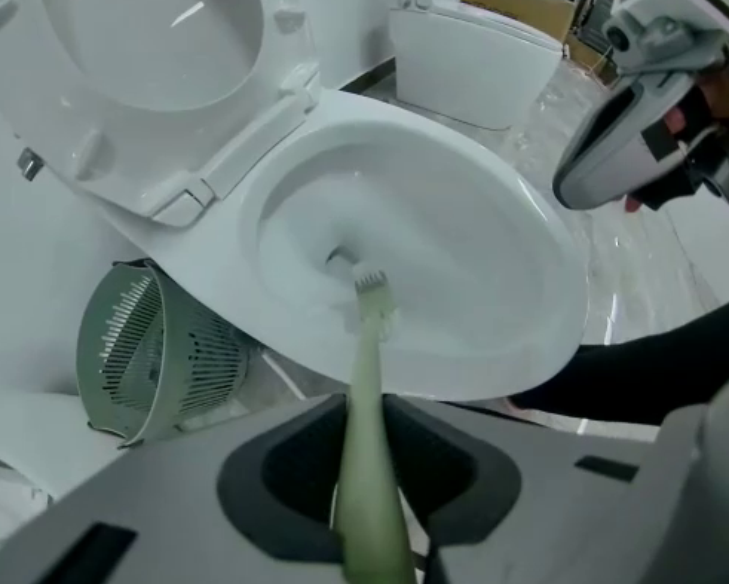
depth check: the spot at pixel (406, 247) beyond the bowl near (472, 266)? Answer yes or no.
Yes.

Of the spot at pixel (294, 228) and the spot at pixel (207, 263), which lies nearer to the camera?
The spot at pixel (207, 263) is nearer the lens.

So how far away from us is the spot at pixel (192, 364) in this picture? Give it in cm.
33.2 cm.

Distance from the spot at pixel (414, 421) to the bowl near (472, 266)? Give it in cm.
Around 29.3 cm, point to point.

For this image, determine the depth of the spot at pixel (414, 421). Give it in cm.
I'd say 7.8 cm.

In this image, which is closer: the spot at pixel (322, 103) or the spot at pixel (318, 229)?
The spot at pixel (322, 103).

